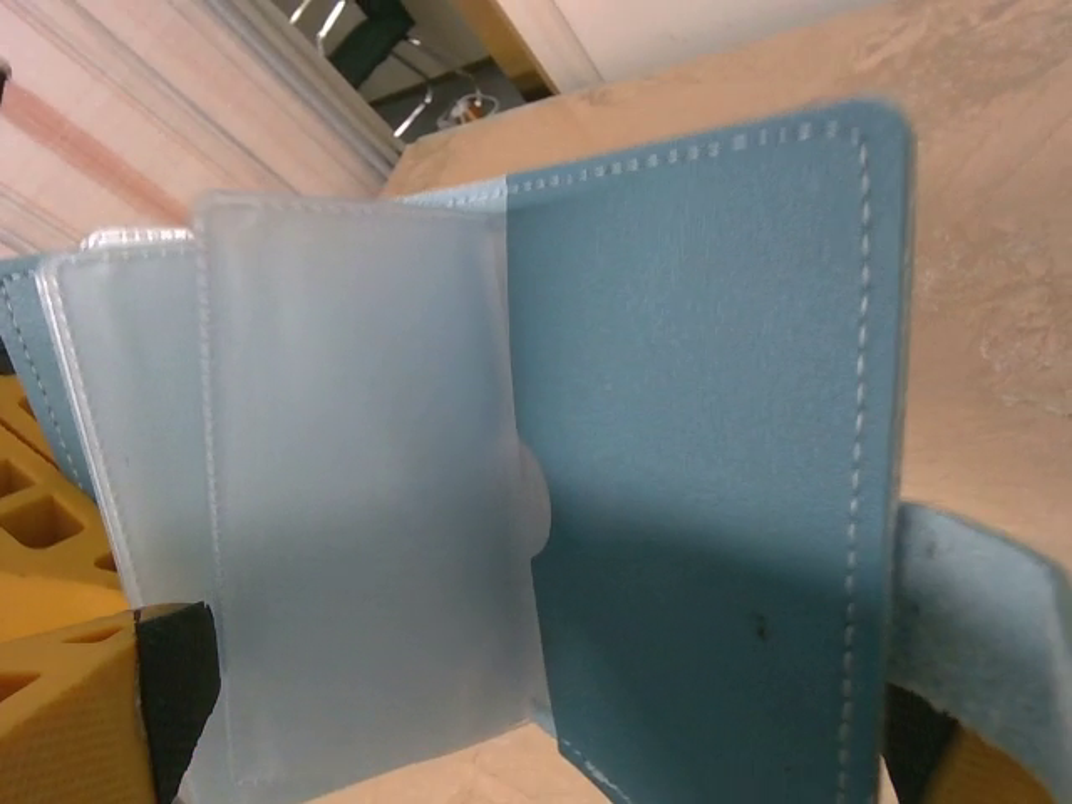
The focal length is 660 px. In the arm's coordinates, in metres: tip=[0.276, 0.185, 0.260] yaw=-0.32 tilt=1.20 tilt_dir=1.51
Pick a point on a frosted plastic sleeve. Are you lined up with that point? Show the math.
Frosted plastic sleeve: pixel (337, 505)
Going straight down, the gripper lands at: (609, 670)
Gap right in the image ≈ -0.028 m
Gap up in the image ≈ 0.021 m
Image right, in the arm's axes = (cos(yaw), sin(yaw)) = (cos(-0.32), sin(-0.32)) = (0.949, -0.315)
Image up, in the arm's axes = (-sin(yaw), cos(yaw)) = (0.315, 0.949)
Move = gap right · image right + gap up · image up = -0.028 · (0.949, -0.315) + 0.021 · (0.315, 0.949) = (-0.020, 0.029) m
Target = tip + move = (0.276, 0.185) + (-0.020, 0.029) = (0.256, 0.214) m
Length of the move = √((-0.020)² + 0.029²) = 0.035 m
Lined up (within 0.02 m)? 0.035 ≥ 0.02, so no
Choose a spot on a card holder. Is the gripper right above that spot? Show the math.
Card holder: pixel (704, 454)
Going straight down, the gripper lands at: (609, 670)
Gap right in the image ≈ 0.031 m
Gap up in the image ≈ 0.014 m
Image right, in the arm's axes = (cos(yaw), sin(yaw)) = (cos(-0.32), sin(-0.32)) = (0.949, -0.315)
Image up, in the arm's axes = (-sin(yaw), cos(yaw)) = (0.315, 0.949)
Move = gap right · image right + gap up · image up = 0.031 · (0.949, -0.315) + 0.014 · (0.315, 0.949) = (0.034, 0.004) m
Target = tip + move = (0.276, 0.185) + (0.034, 0.004) = (0.310, 0.189) m
Length of the move = √(0.034² + 0.004²) = 0.034 m
Lined up (within 0.02 m)? 0.034 ≥ 0.02, so no
